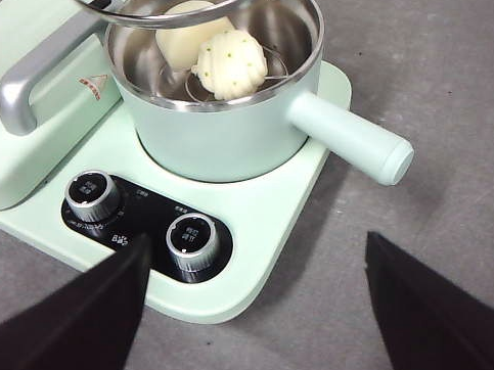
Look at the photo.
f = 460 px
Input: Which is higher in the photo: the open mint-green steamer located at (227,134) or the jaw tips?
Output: In the photo, the open mint-green steamer located at (227,134) appears higher than the jaw tips.
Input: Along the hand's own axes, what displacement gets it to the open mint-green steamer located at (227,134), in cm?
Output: Using the gripper's own axes, the move from the fingertips to the open mint-green steamer located at (227,134) is 1.9 cm to the left, 3.6 cm down and 18.2 cm forward.
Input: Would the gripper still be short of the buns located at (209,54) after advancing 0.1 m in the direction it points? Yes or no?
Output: yes
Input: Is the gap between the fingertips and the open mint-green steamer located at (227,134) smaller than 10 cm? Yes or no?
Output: no
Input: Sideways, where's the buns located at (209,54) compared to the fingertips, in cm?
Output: Measured left/right from the fingertips, the buns located at (209,54) sits 3.5 cm to the left.
